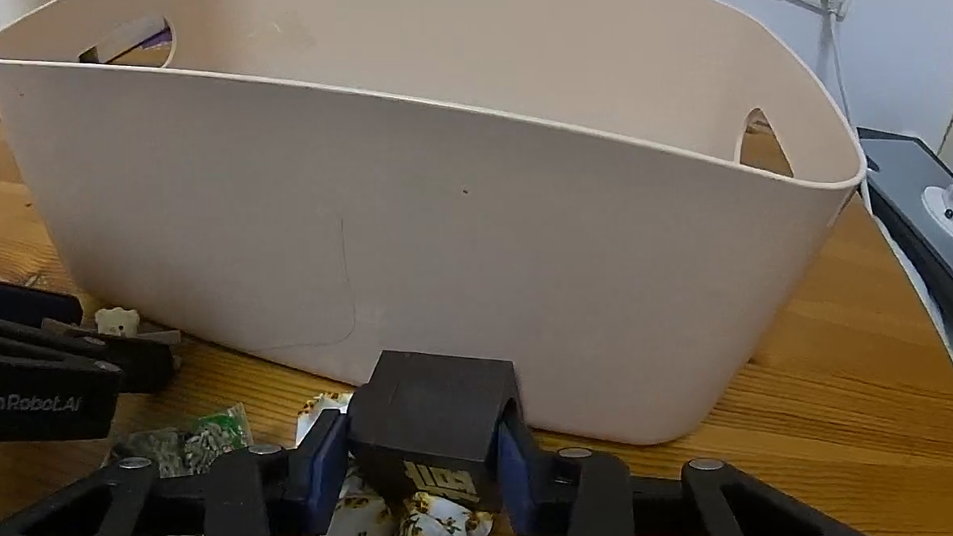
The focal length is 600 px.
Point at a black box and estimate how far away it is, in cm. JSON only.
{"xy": [427, 414], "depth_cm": 14.1}
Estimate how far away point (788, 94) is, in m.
0.192
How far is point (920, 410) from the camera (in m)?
0.218
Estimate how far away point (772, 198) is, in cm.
11.4
